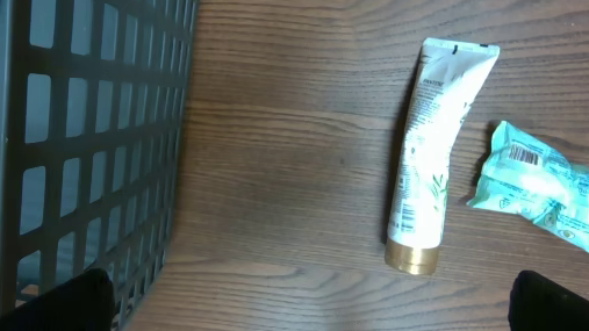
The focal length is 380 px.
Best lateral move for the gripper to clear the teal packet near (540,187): left.
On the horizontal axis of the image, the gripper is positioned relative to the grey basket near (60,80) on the right.
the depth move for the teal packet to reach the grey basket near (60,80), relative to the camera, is closer
